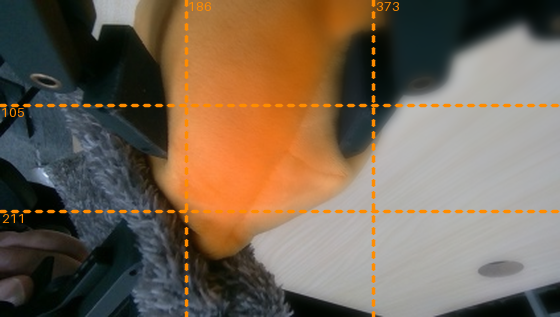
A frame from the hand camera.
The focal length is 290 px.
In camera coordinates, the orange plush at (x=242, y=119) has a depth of 7.7 cm.
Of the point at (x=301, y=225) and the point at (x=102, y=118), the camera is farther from the point at (x=301, y=225).
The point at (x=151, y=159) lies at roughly 9.7 cm from the camera.
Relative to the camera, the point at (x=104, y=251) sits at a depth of 10.0 cm.
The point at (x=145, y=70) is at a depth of 7.7 cm.
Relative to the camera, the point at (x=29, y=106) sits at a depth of 110.9 cm.
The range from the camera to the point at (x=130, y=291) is 9.8 cm.
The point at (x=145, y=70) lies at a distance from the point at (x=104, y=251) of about 6.6 cm.
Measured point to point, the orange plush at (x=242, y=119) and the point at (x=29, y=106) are 142.7 cm apart.
